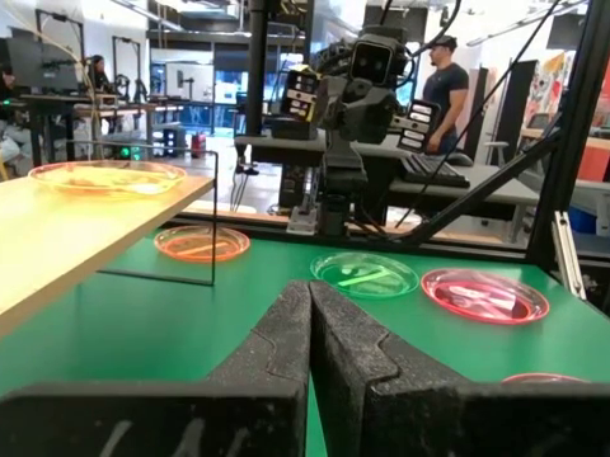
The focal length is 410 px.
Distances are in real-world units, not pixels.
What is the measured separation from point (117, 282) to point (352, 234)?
16.77 inches

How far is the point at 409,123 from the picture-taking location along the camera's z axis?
1.654 feet

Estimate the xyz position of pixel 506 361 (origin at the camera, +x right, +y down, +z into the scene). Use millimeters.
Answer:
(211, 140, 448)

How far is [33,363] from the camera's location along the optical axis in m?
0.360

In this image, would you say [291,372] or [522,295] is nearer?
[291,372]

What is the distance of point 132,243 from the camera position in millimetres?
303

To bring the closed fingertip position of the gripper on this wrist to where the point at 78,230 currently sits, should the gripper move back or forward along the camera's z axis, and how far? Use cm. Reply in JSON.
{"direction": "forward", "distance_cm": 17.9}

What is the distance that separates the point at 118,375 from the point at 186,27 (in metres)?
4.986

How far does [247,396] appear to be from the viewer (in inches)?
1.36

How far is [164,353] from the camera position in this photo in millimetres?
396

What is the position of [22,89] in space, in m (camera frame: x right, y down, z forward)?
(-2.435, -1.201, 3.332)

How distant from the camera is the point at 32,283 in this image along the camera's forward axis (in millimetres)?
207

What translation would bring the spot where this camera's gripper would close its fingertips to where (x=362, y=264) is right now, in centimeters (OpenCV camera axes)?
(8.9, 3.7, 55.1)

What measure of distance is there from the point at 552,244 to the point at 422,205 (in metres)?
0.351

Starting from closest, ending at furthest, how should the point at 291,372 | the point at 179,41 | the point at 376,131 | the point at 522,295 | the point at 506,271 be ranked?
the point at 291,372 < the point at 376,131 < the point at 522,295 < the point at 506,271 < the point at 179,41

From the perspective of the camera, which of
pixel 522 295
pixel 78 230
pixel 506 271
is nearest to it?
pixel 78 230

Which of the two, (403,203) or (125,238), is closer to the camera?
(125,238)

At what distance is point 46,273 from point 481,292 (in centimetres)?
53.9

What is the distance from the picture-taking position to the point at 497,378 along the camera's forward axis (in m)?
0.416

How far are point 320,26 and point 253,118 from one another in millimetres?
305

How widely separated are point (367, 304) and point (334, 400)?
47.7 centimetres

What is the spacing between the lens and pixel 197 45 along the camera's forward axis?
4570 mm

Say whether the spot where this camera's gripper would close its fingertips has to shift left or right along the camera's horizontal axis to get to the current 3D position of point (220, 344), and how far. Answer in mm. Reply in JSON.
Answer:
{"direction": "left", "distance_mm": 90}

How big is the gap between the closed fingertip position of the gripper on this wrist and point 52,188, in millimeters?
352

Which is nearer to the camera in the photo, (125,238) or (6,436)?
(6,436)

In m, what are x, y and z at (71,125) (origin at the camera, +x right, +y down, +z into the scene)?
(-2.145, -0.953, 3.604)

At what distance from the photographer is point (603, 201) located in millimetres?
2197
